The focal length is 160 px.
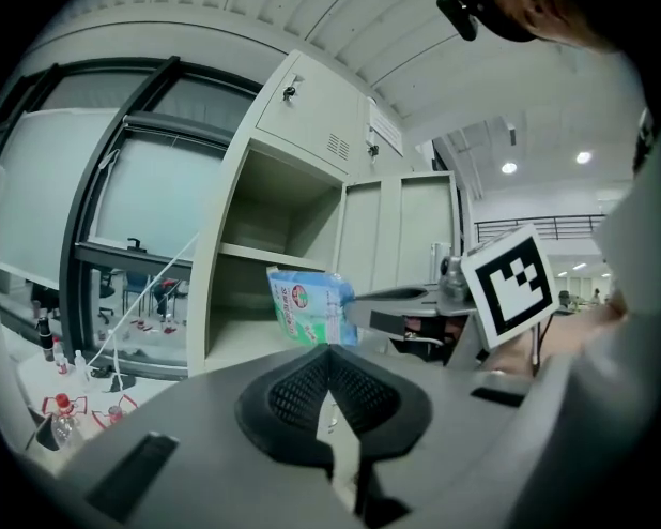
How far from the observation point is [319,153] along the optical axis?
346 mm

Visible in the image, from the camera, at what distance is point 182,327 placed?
0.807m

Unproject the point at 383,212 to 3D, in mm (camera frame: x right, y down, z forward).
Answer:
(114, -112, 330)

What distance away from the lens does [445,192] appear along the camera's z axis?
0.903 ft

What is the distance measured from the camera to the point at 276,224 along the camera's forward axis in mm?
697

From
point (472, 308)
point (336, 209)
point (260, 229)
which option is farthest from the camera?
point (260, 229)

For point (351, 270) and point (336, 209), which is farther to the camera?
point (336, 209)

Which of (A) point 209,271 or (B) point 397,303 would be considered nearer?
(B) point 397,303

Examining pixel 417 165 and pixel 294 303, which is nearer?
pixel 294 303

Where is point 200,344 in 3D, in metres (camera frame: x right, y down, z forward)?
(-0.215, 0.133, 0.208)

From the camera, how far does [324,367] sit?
0.094m

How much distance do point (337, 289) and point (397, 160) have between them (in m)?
0.643

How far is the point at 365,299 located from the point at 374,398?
12.5 centimetres

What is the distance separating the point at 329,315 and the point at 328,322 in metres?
0.011

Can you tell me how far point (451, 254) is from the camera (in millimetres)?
254

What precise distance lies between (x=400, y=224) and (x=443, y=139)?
4819 millimetres

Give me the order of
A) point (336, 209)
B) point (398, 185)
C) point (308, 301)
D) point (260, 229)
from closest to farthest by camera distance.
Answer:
point (308, 301) → point (398, 185) → point (336, 209) → point (260, 229)

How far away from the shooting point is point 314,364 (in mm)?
85

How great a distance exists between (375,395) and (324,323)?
0.472 feet

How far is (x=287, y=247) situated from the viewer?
69.6 cm

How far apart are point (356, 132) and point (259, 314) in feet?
2.370

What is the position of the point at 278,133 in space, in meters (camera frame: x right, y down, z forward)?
(-0.112, -0.285, 0.285)

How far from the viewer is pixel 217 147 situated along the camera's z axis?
0.766 meters
